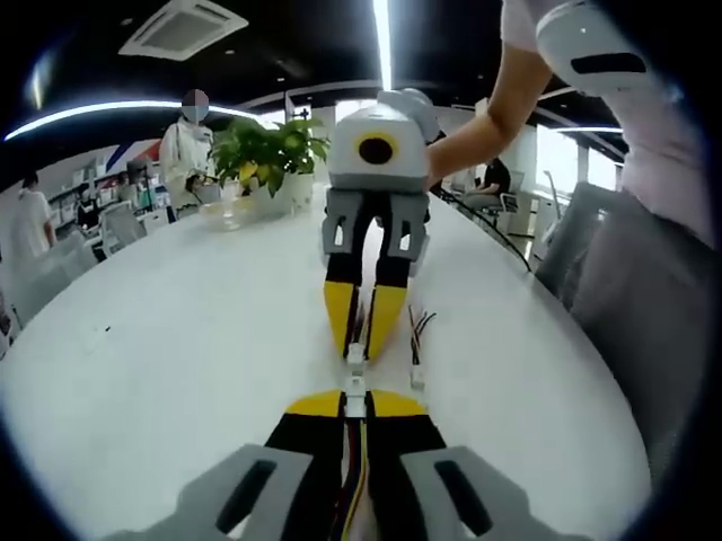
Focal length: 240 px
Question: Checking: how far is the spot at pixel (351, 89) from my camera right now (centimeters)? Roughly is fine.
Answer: Around 393 centimeters

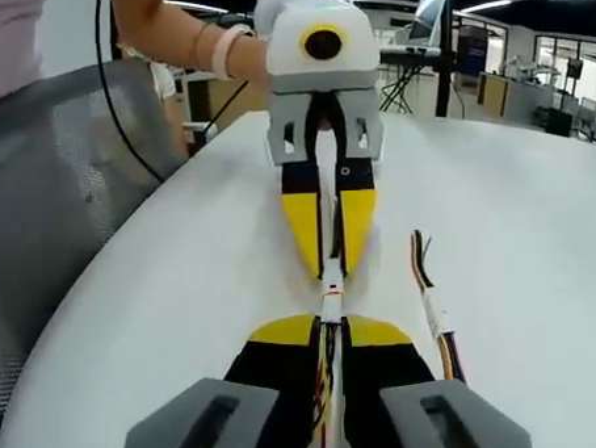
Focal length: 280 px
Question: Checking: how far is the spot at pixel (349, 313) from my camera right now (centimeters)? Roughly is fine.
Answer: Around 16 centimeters

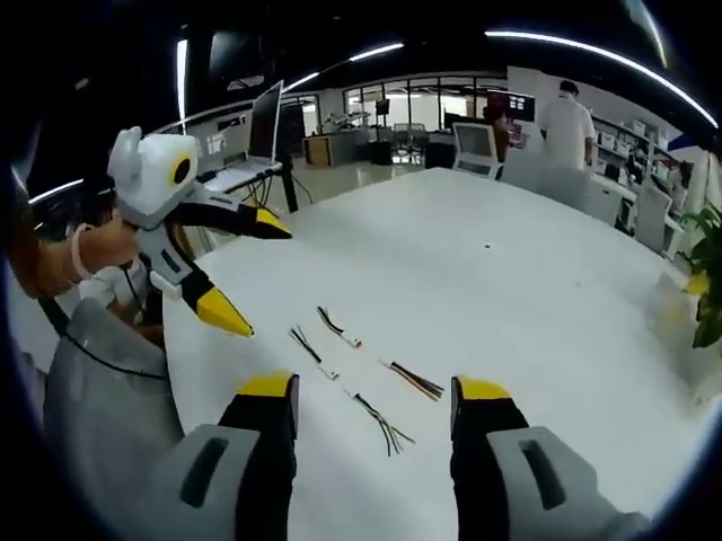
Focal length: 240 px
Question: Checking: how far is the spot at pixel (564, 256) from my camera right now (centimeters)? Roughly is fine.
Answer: Around 40 centimeters

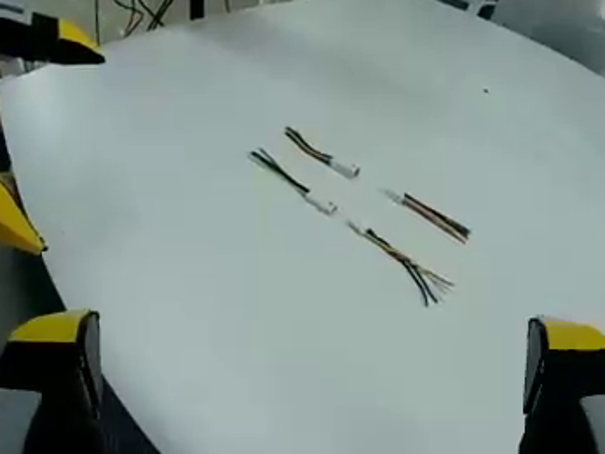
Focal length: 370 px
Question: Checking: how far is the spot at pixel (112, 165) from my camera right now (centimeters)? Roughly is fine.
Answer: Around 31 centimeters

